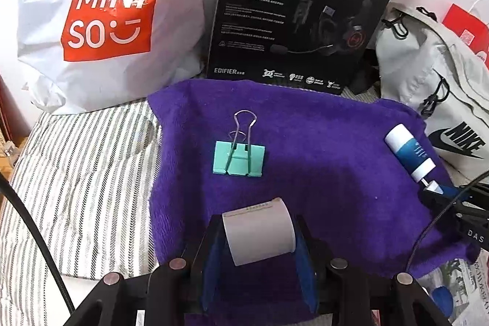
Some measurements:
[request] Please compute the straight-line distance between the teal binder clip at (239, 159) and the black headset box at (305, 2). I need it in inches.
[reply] 7.7
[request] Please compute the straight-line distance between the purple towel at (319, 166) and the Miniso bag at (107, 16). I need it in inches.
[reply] 9.3
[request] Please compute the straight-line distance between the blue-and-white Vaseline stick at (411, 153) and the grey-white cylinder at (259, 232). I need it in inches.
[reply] 9.6
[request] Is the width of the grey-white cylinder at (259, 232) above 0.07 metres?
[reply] No
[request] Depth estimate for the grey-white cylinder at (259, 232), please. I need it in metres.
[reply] 0.097
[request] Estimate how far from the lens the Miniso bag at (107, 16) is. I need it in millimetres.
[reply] 114
